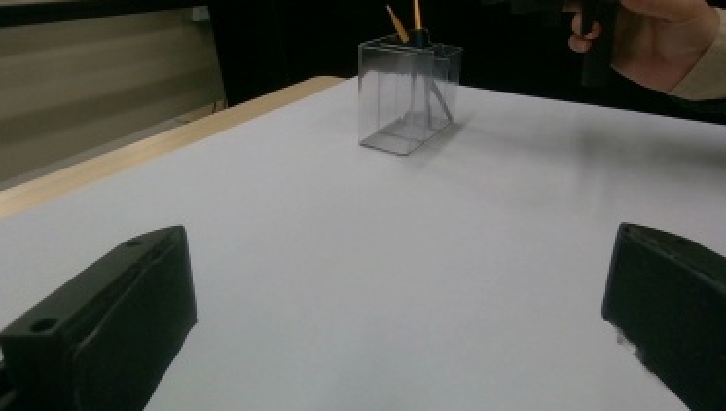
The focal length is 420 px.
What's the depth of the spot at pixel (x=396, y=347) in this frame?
roughly 22.0 centimeters

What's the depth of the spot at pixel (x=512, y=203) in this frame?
roughly 35.0 centimeters

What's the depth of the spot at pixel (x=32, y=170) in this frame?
roughly 132.4 centimeters

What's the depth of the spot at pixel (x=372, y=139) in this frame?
roughly 43.6 centimeters

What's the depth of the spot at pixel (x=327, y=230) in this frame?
roughly 31.1 centimeters

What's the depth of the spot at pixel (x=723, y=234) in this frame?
roughly 31.8 centimeters

